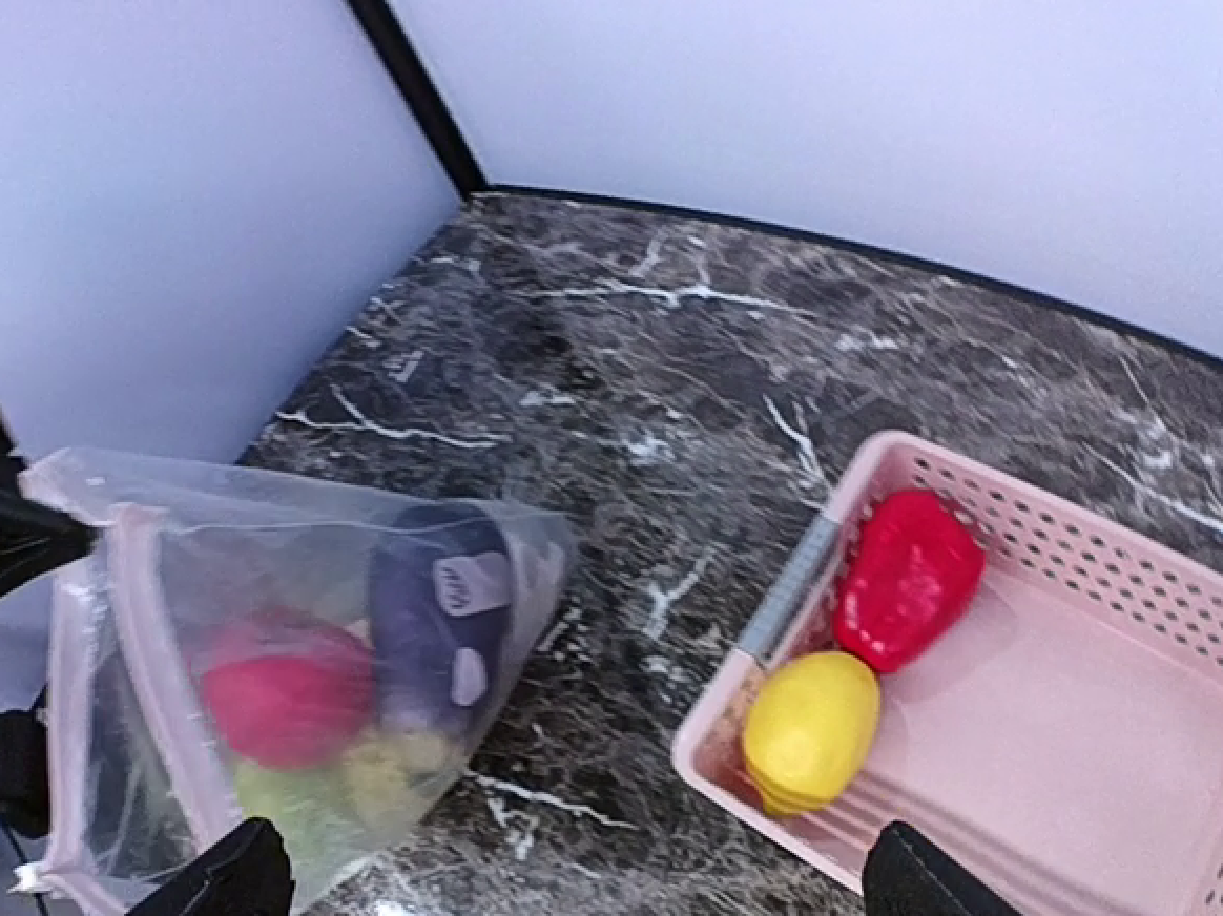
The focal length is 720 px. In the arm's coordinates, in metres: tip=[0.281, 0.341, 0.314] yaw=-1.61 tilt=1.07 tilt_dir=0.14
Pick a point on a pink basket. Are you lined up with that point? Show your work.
Pink basket: pixel (1072, 740)
Going straight down, the gripper lands at: (763, 908)
Error right in the picture ≈ 0.180 m
Error up in the picture ≈ 0.058 m
Picture right, in the arm's axes = (cos(yaw), sin(yaw)) = (cos(-1.61), sin(-1.61)) = (-0.039, -0.999)
Picture up, in the arm's axes = (-sin(yaw), cos(yaw)) = (0.999, -0.039)
Move = error right × picture right + error up × picture up = 0.180 × (-0.039, -0.999) + 0.058 × (0.999, -0.039) = (0.051, -0.182) m
Goal = tip + move = (0.281, 0.341) + (0.051, -0.182) = (0.332, 0.159) m
Length of the move = √(0.051² + (-0.182)²) = 0.189 m
Lined up (within 0.02 m)? 0.189 ≥ 0.02, so no
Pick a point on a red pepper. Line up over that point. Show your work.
Red pepper: pixel (919, 566)
Going straight down, the gripper lands at: (763, 908)
Error right in the picture ≈ 0.102 m
Error up in the picture ≈ 0.151 m
Picture right, in the arm's axes = (cos(yaw), sin(yaw)) = (cos(-1.61), sin(-1.61)) = (-0.039, -0.999)
Picture up, in the arm's axes = (-sin(yaw), cos(yaw)) = (0.999, -0.039)
Move = error right × picture right + error up × picture up = 0.102 × (-0.039, -0.999) + 0.151 × (0.999, -0.039) = (0.147, -0.108) m
Goal = tip + move = (0.281, 0.341) + (0.147, -0.108) = (0.428, 0.233) m
Length of the move = √(0.147² + (-0.108)²) = 0.182 m
Lined up before moving (within 0.02 m)? 0.182 ≥ 0.02, so no
